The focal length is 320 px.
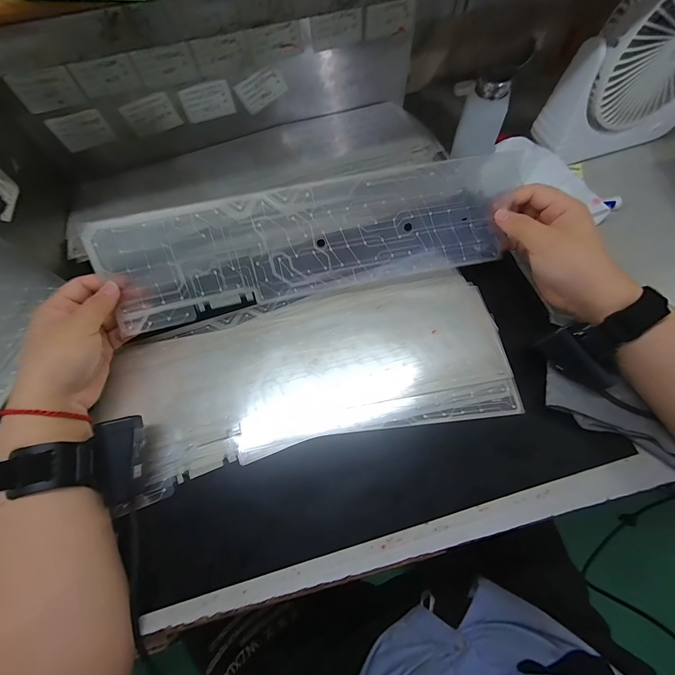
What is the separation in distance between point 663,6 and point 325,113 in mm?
363

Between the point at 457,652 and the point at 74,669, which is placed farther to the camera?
the point at 457,652

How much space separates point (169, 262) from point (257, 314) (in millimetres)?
105

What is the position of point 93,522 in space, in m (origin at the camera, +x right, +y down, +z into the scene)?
(-0.202, 0.153, 0.266)

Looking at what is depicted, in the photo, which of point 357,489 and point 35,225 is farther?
point 35,225

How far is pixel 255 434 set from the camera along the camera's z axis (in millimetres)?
318

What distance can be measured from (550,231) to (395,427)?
23.7 cm

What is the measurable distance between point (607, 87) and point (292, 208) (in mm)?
380

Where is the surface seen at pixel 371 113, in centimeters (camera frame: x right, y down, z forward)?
(4.7, -30.9, 44.5)

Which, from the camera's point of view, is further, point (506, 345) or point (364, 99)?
point (364, 99)

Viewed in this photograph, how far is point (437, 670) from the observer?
1.088ft

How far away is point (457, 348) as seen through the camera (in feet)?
1.128

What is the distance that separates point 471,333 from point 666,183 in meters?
0.372

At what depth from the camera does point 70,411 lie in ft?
0.940

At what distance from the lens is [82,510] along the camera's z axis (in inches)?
10.39

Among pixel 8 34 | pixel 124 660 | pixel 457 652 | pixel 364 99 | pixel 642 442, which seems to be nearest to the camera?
pixel 8 34

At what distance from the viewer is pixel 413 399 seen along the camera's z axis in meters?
0.327

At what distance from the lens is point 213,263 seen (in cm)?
33.7

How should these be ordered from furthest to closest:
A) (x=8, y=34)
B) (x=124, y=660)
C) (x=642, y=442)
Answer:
1. (x=642, y=442)
2. (x=124, y=660)
3. (x=8, y=34)

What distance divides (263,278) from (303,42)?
0.283 meters

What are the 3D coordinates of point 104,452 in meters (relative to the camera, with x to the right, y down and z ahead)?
(-0.197, 0.097, 0.272)

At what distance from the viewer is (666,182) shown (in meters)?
0.435

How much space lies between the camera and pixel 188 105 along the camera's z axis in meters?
0.396
